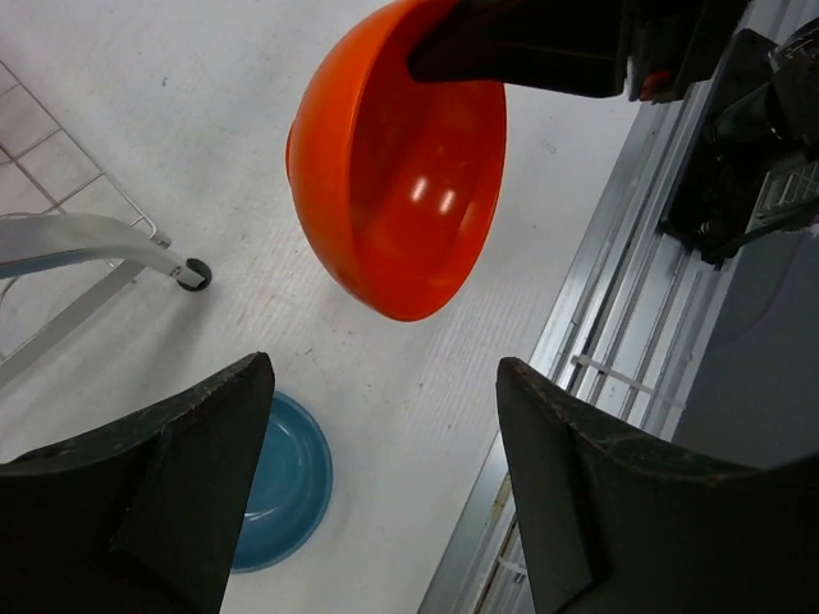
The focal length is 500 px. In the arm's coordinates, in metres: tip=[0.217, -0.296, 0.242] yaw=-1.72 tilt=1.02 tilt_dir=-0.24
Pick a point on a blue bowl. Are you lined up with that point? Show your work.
Blue bowl: pixel (291, 489)
Spot straight below the gripper: (349, 374)
Gap right in the picture ≈ -0.040 m
Gap up in the picture ≈ -0.080 m
Picture right, in the arm's axes = (cos(yaw), sin(yaw)) = (cos(-1.72), sin(-1.72)) = (-0.149, -0.989)
Picture up, in the arm's axes = (-sin(yaw), cos(yaw)) = (0.989, -0.149)
Move = gap right · picture right + gap up · picture up = -0.040 · (-0.149, -0.989) + (-0.080) · (0.989, -0.149) = (-0.073, 0.051) m
Goal = tip + move = (0.217, -0.296) + (-0.073, 0.051) = (0.144, -0.245) m
Distance to move = √((-0.073)² + 0.051²) = 0.089 m
Lined up (within 0.02 m)? 0.089 ≥ 0.02, so no
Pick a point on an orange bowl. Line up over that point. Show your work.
Orange bowl: pixel (393, 159)
Spot straight below the gripper: (349, 374)
Gap right in the picture ≈ 0.010 m
Gap up in the picture ≈ 0.090 m
Picture right, in the arm's axes = (cos(yaw), sin(yaw)) = (cos(-1.72), sin(-1.72)) = (-0.149, -0.989)
Picture up, in the arm's axes = (-sin(yaw), cos(yaw)) = (0.989, -0.149)
Move = gap right · picture right + gap up · picture up = 0.010 · (-0.149, -0.989) + 0.090 · (0.989, -0.149) = (0.088, -0.023) m
Goal = tip + move = (0.217, -0.296) + (0.088, -0.023) = (0.305, -0.319) m
Distance to move = √(0.088² + (-0.023)²) = 0.091 m
Lined up already (within 0.02 m)? 0.091 ≥ 0.02, so no
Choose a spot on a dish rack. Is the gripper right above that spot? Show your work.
Dish rack: pixel (46, 197)
Spot straight below the gripper: (349, 374)
Gap right in the picture ≈ -0.215 m
Gap up in the picture ≈ 0.121 m
Picture right, in the arm's axes = (cos(yaw), sin(yaw)) = (cos(-1.72), sin(-1.72)) = (-0.149, -0.989)
Picture up, in the arm's axes = (-sin(yaw), cos(yaw)) = (0.989, -0.149)
Move = gap right · picture right + gap up · picture up = -0.215 · (-0.149, -0.989) + 0.121 · (0.989, -0.149) = (0.152, 0.195) m
Goal = tip + move = (0.217, -0.296) + (0.152, 0.195) = (0.369, -0.101) m
Distance to move = √(0.152² + 0.195²) = 0.247 m
Lined up (within 0.02 m)? 0.247 ≥ 0.02, so no
